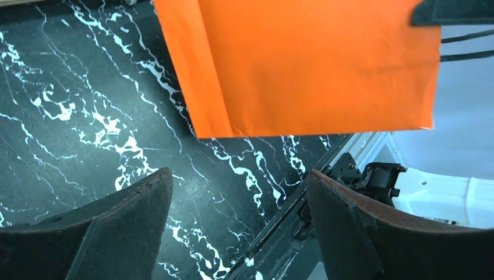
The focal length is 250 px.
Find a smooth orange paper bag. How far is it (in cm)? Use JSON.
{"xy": [299, 67], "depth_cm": 24.1}
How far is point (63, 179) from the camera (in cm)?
29.5
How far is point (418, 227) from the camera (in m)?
0.06
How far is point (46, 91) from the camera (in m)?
0.30
